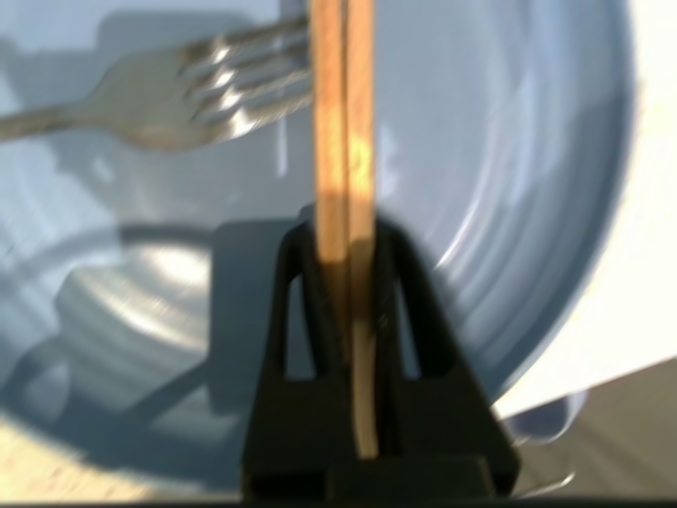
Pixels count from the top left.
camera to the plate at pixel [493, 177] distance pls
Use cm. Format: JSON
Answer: {"estimate_cm": 15.2}
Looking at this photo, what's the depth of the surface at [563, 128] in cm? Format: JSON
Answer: {"estimate_cm": 14.3}
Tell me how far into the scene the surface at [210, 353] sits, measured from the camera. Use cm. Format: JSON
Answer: {"estimate_cm": 15.1}
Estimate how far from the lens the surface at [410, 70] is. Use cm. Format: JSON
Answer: {"estimate_cm": 14.4}
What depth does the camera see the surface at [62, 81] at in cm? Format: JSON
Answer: {"estimate_cm": 13.0}
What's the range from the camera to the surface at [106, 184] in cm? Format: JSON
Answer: {"estimate_cm": 13.8}
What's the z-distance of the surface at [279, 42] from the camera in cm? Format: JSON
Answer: {"estimate_cm": 13.4}
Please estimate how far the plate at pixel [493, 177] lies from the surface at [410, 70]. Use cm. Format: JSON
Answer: {"estimate_cm": 4.3}
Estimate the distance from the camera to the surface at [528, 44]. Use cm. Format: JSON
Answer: {"estimate_cm": 14.1}
